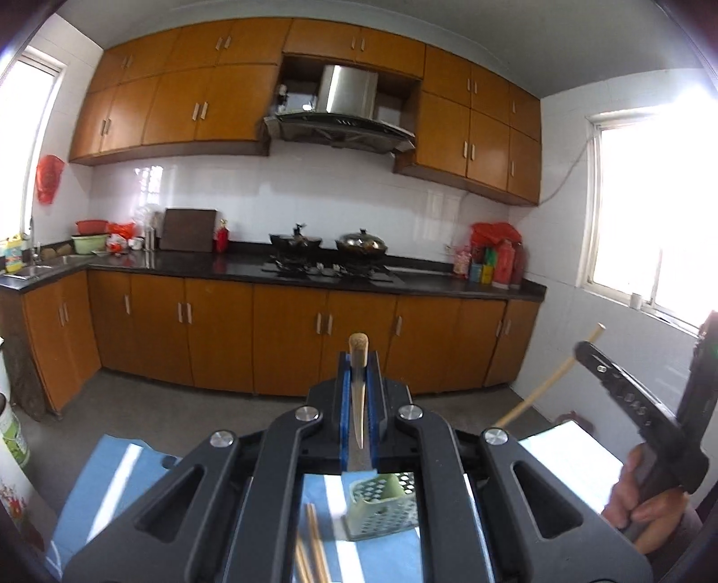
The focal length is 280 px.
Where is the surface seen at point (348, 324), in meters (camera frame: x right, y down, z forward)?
(-0.051, 0.166, 1.436)

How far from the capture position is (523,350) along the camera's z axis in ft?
5.835

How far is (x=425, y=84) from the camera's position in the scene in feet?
4.422

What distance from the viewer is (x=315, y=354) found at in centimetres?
144.5

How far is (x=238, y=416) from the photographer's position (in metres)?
1.289

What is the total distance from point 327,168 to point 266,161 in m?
0.423

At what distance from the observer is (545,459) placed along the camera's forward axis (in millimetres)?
460

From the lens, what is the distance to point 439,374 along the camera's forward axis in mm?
1655

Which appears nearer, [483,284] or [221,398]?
[221,398]

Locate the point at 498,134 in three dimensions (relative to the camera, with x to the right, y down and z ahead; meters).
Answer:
(0.990, -1.116, 1.526)

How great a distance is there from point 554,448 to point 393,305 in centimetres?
107.3

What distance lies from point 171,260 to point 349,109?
1.367 metres

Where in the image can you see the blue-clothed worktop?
(112,476)

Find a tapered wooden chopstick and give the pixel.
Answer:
(358,386)

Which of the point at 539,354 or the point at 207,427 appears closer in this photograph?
the point at 207,427

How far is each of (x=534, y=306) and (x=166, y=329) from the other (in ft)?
7.733

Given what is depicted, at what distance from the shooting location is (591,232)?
1.327 metres

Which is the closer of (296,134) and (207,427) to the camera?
(207,427)

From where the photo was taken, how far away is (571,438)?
520mm
